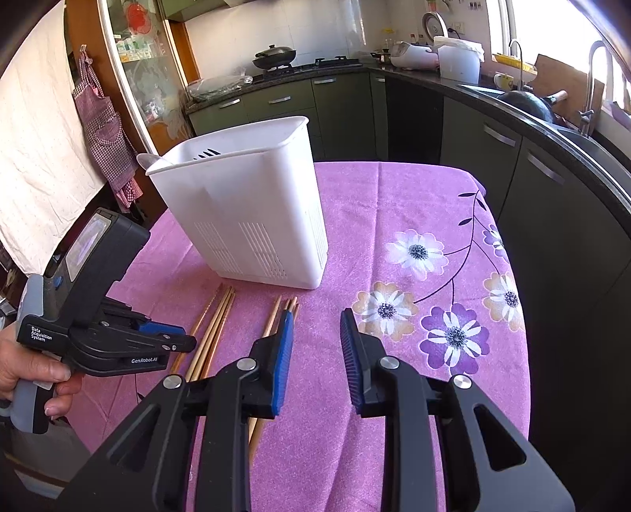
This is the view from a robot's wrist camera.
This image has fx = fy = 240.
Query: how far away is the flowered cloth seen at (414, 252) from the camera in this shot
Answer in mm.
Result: 260 mm
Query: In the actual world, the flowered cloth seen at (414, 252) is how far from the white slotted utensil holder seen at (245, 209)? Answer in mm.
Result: 189 mm
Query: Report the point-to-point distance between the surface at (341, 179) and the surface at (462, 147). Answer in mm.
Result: 623 mm
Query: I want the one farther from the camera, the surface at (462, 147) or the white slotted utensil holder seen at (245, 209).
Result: the surface at (462, 147)
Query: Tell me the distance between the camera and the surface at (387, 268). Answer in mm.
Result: 254 mm
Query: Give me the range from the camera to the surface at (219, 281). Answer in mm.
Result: 285 mm
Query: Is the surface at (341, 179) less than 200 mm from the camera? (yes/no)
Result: no
